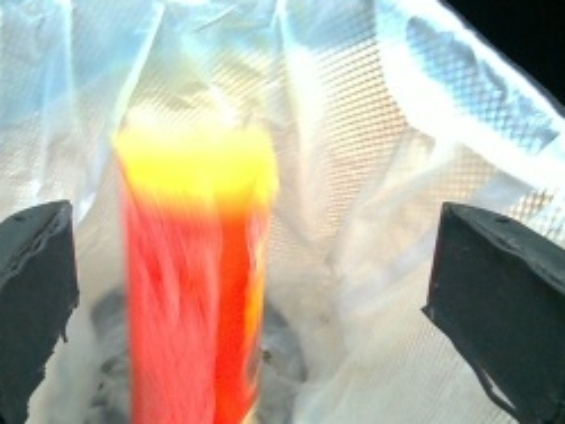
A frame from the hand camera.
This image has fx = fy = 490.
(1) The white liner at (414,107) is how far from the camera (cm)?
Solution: 20.0 cm
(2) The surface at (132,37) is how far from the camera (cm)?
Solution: 19.4 cm
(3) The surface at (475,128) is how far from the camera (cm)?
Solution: 18.8 cm
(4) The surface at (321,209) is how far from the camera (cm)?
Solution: 26.3 cm
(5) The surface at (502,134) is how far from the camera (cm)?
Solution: 18.3 cm
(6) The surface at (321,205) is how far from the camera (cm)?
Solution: 26.1 cm
